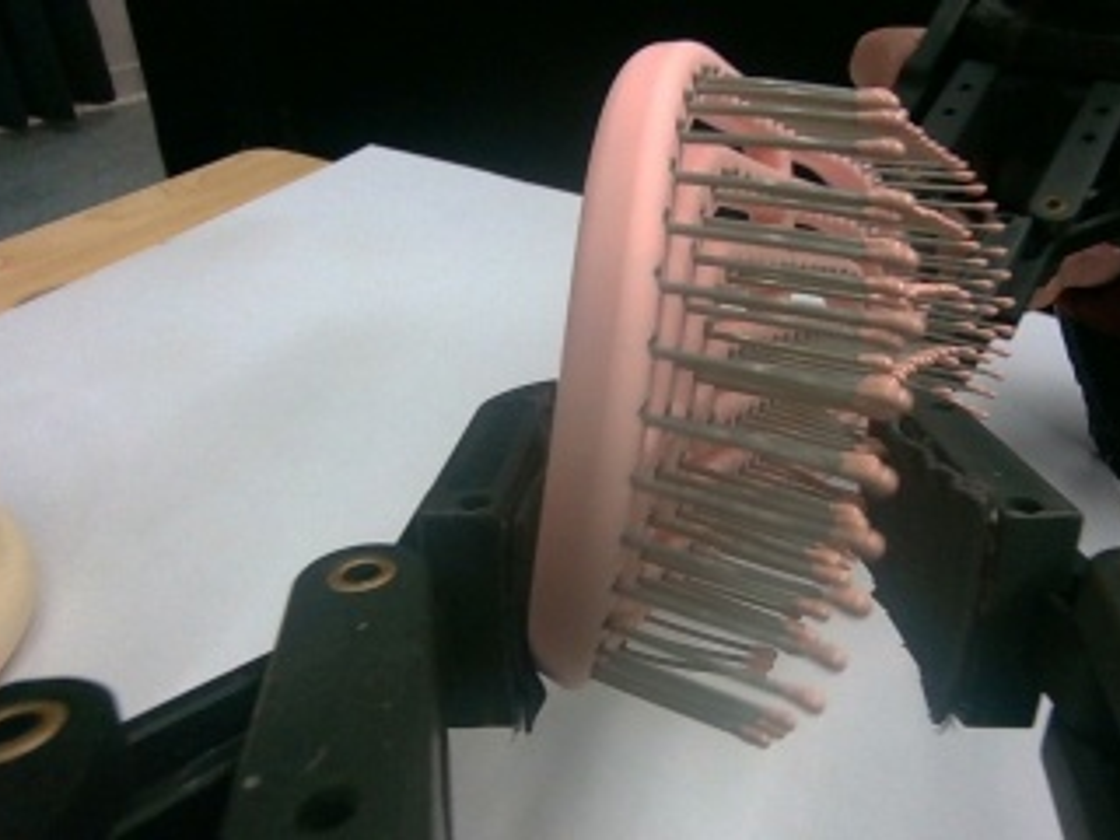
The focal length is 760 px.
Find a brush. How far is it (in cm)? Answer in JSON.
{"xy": [785, 306], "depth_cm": 7.5}
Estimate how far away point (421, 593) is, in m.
0.067
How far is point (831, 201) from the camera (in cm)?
8.0
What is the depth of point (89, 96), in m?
2.119
